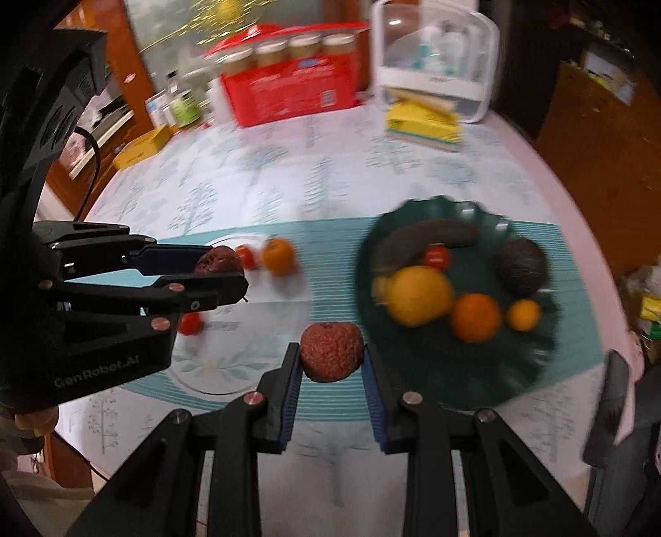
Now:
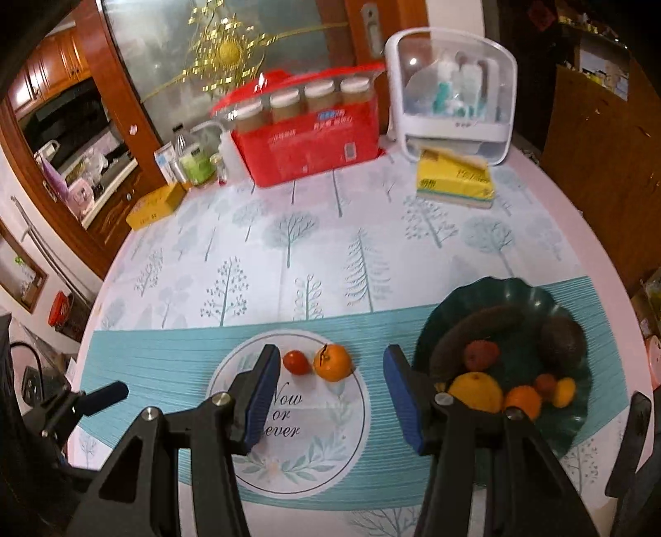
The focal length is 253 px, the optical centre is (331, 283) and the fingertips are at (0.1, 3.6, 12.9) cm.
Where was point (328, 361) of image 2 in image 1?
[273, 249]
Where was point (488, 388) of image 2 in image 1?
[433, 280]
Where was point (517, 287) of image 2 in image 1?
[474, 210]
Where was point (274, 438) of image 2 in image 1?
[213, 333]
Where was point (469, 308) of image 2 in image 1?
[419, 217]
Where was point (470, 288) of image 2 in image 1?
[421, 203]
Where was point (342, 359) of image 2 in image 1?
[286, 248]
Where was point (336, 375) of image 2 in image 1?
[279, 264]
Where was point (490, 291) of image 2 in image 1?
[443, 208]
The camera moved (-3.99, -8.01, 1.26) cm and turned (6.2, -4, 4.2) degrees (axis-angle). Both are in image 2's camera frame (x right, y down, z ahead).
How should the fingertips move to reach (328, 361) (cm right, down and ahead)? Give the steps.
Match in image 1: (273, 249)
Lens distortion: small
Corrected for the turn = (273, 249) rotated by (-6.2, 4, -4.2) degrees = (290, 280)
Shift in y = 280 − 361 = -81 px
Pixels from centre = 280 − 283 = -3 px
Depth = (focal length × move down − pixels from centre × move ahead) ÷ shift = (253 × (-8.01) − (-3) × 1.26) ÷ (-81) = (-2026.53 − (-3.78)) ÷ (-81) = -2022.75 ÷ (-81) = 25.0 cm
Right of the camera ≈ -0.3 cm
Down from the camera ≈ 8.0 cm
Offset = (right, down, depth) − fingertips = (-0.3, 8.0, 25.0) − (0.1, 3.6, 12.9) = (-0.4, 4.4, 12.1) cm
Between the fingers? no
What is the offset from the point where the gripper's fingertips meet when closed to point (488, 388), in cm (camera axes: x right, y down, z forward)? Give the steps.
Match in image 1: (433, 280)
Lens distortion: too large to triangulate
Depth by eye ≈ 17.6 cm
Right of the camera ≈ 13.7 cm
Down from the camera ≈ 9.1 cm
Offset = (right, down, depth) − fingertips = (13.7, 9.1, 17.6) − (0.1, 3.6, 12.9) = (13.6, 5.5, 4.7) cm
Between the fingers? no
